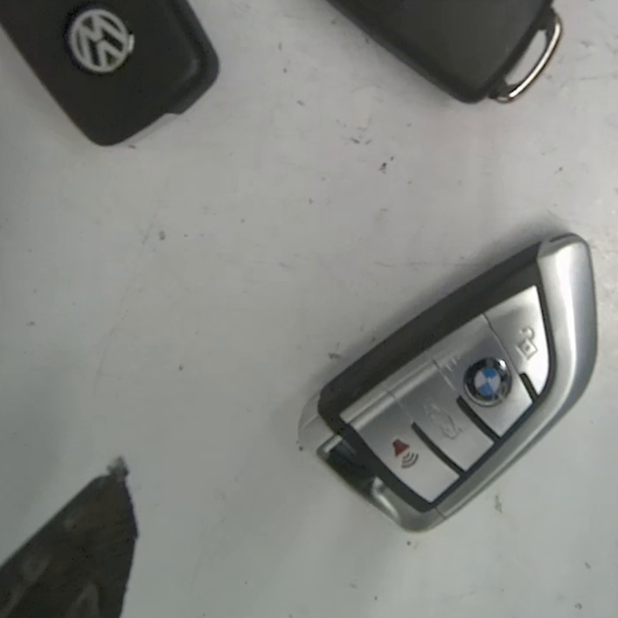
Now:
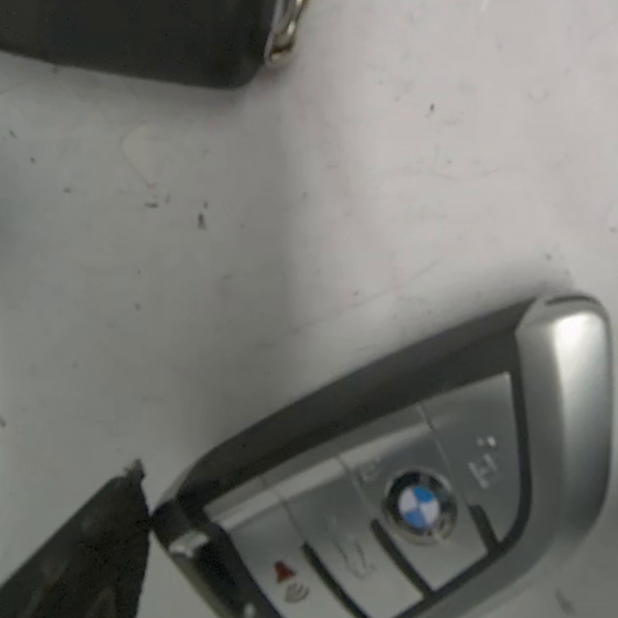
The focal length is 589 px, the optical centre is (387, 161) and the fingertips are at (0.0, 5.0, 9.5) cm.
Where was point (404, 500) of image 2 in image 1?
[477, 379]
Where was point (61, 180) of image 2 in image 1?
[299, 94]
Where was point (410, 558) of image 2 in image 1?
[483, 418]
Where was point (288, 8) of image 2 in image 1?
[525, 77]
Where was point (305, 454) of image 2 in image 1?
[411, 362]
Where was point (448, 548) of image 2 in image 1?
[508, 405]
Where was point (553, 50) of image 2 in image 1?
out of view
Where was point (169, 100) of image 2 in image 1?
[404, 81]
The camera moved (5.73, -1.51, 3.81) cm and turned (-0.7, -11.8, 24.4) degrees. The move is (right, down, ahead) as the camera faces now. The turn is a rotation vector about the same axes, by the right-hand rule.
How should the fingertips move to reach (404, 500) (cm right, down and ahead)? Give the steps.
In image 1: (477, 379)
Lens distortion: small
Without the rotation = (477, 379) rotated by (0.7, 11.8, -24.4) degrees = (691, 299)
Shift in x = 691 - 404 = 287 px
Pixels from centre = 691 - 387 = 304 px
Depth = (focal length × move right - pixels from centre × move ahead) / shift = (589 × 5.73 - 304 × 3.81) / 287 = (3374.97 - 1158.24) / 287 = 2216.73 / 287 = 7.7 cm
Right of the camera ≈ 0.2 cm
Down from the camera ≈ 4.2 cm
Offset = (right, down, depth) - fingertips = (0.2, 4.2, 7.7) - (0.0, 5.0, 9.5) = (0.2, -0.8, -1.8) cm
Between the fingers? maybe
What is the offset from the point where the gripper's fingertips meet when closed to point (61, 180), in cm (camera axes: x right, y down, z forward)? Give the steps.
In image 1: (299, 94)
Lens distortion: small
Without the rotation = (299, 94) rotated by (0.7, 11.8, -24.4) degrees = (396, 104)
Shift in x = 396 - 61 = 335 px
Pixels from centre = 396 - 387 = 9 px
Depth = (focal length × move right - pixels from centre × move ahead) / shift = (589 × 5.73 - 9 × 3.81) / 335 = (3374.97 - 34.29) / 335 = 3340.68 / 335 = 10.0 cm
Right of the camera = (x - centre x) × depth / focal length = (61 - 387) × 10.0 / 589 = -5.5 cm
Down from the camera = (y - centre y) × depth / focal length = (180 - 161) × 10.0 / 589 = 0.3 cm
Offset = (right, down, depth) - fingertips = (-5.5, 0.3, 10.0) - (0.0, 5.0, 9.5) = (-5.5, -4.7, 0.5) cm
Between the fingers? no
